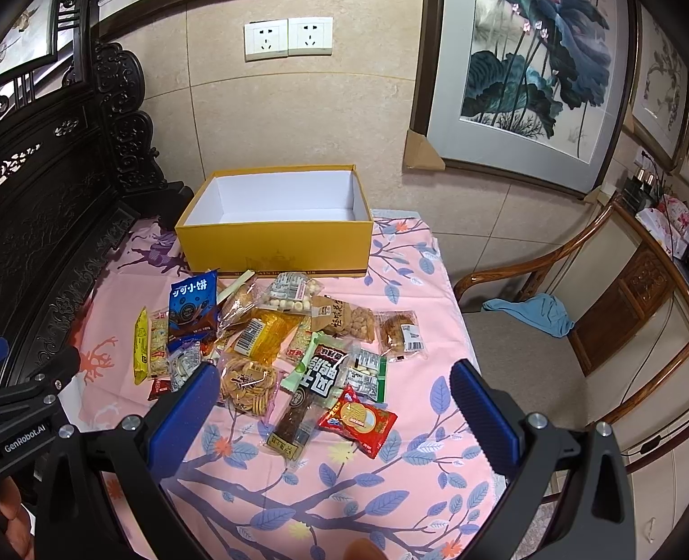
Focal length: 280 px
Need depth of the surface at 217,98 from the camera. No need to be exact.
45 centimeters
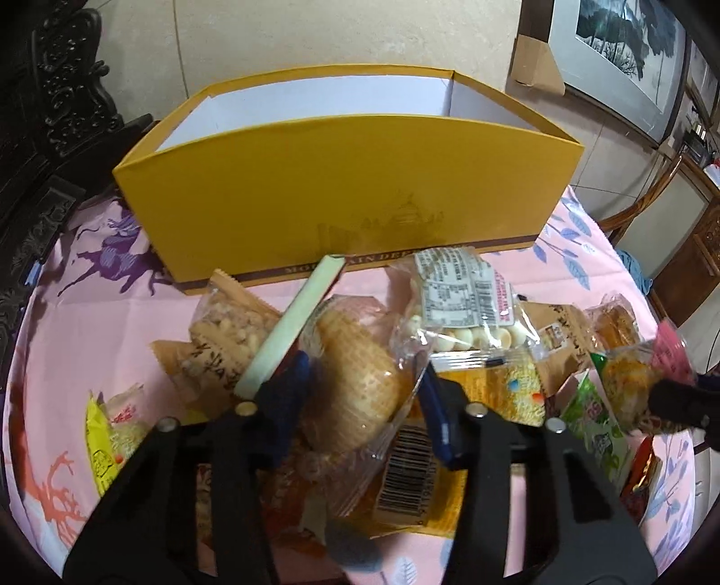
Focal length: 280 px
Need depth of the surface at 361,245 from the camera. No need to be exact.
19 centimeters
